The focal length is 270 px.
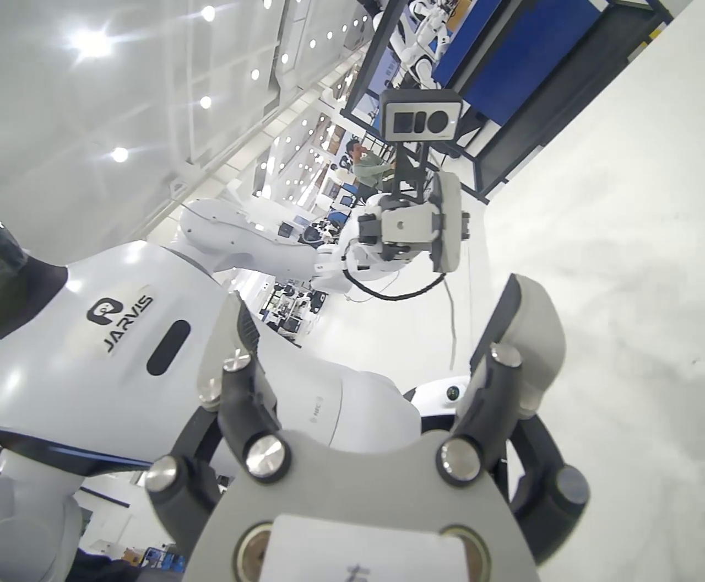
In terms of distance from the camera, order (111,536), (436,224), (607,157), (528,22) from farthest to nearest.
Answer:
(111,536), (528,22), (607,157), (436,224)

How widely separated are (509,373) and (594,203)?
1.234 ft

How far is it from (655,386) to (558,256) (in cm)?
19.0

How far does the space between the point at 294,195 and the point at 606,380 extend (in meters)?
6.57

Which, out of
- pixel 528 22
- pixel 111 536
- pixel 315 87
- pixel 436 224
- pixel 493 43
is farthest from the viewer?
pixel 315 87

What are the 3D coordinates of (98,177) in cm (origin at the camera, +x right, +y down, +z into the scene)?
(-370.5, -140.0, 326.3)

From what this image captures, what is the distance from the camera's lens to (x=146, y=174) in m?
3.98

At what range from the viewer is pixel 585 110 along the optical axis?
41.0cm

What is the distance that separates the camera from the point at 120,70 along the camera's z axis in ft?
9.09

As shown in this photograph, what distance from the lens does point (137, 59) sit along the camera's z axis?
2877 mm

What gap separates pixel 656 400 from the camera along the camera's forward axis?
7.91 inches

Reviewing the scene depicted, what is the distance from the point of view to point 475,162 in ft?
4.42

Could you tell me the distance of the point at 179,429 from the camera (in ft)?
0.95

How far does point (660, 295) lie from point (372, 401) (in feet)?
1.31

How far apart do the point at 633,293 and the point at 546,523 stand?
287mm

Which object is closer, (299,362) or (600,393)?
(600,393)

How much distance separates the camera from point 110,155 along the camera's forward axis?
3247 millimetres

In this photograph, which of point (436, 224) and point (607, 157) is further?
point (607, 157)

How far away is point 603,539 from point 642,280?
23.0cm

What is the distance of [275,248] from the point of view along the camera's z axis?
50.9 centimetres

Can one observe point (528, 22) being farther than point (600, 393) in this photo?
Yes

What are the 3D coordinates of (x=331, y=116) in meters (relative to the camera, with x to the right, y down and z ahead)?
(-0.789, -3.793, 6.016)

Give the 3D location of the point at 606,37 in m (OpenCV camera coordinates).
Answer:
(0.816, -0.830, 0.816)
